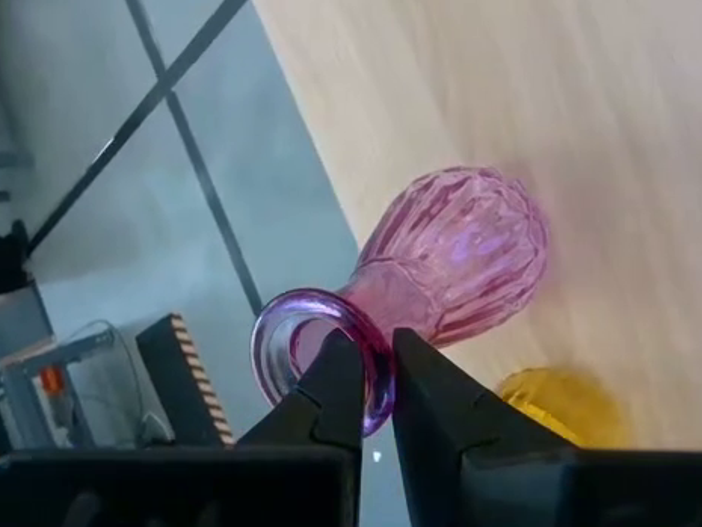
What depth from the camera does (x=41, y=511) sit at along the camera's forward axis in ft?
0.11

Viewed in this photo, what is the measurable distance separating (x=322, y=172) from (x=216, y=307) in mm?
821

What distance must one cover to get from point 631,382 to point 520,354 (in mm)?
47

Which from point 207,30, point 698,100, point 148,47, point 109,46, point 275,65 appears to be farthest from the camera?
point 109,46

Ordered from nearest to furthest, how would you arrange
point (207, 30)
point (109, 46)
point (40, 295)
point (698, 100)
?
point (698, 100), point (207, 30), point (109, 46), point (40, 295)

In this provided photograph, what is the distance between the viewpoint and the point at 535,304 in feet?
0.73

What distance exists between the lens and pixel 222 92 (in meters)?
1.75

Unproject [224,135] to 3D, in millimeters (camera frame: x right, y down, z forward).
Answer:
(-468, -472, 1788)

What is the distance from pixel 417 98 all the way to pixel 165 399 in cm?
250.8

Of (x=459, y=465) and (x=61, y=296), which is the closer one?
(x=459, y=465)

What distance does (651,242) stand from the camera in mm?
192

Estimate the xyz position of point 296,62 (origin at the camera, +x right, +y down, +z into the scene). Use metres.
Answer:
(-0.031, -0.114, 0.276)

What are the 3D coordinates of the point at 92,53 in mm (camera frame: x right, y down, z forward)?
(-1184, -962, 2195)

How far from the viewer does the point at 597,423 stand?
216 millimetres

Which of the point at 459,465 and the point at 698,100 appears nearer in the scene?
the point at 459,465

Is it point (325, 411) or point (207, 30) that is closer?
point (325, 411)

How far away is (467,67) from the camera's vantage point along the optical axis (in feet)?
0.72

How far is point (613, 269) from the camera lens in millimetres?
202

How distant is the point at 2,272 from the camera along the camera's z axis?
298.4cm

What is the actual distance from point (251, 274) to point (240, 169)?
0.39 metres

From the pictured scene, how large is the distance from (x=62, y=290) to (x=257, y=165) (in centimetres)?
192.1

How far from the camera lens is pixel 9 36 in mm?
2645

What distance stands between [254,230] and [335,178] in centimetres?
156.4
